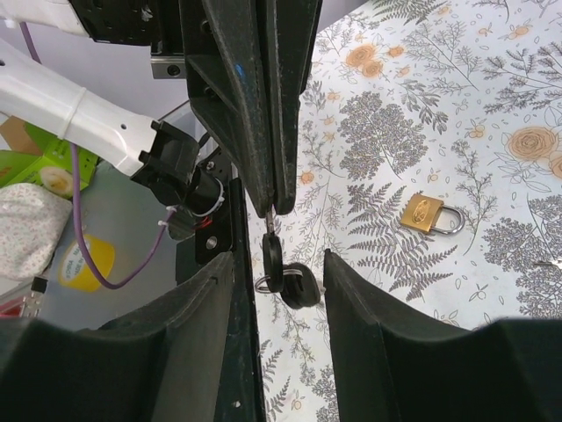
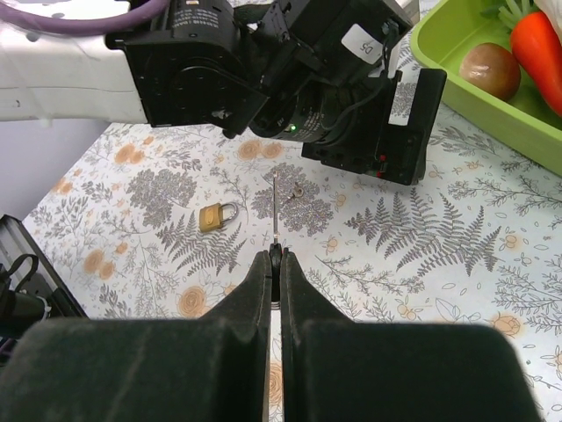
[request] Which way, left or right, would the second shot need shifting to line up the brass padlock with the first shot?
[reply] right
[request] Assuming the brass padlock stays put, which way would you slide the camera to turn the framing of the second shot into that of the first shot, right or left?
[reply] left
